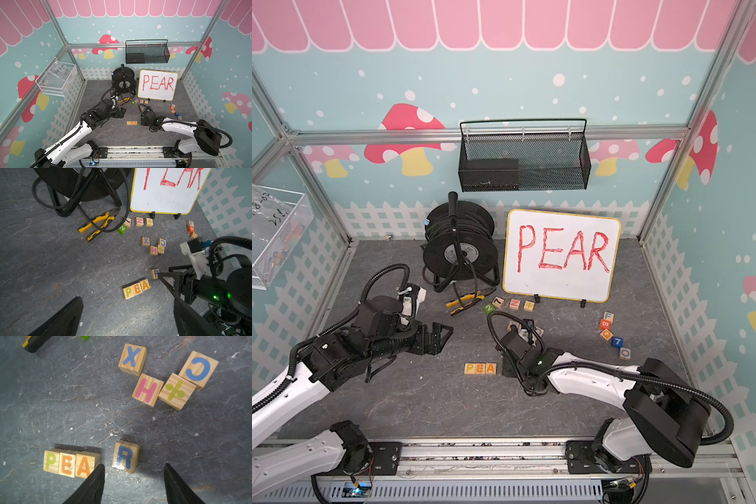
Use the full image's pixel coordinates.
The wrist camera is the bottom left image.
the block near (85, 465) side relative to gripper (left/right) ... Left.
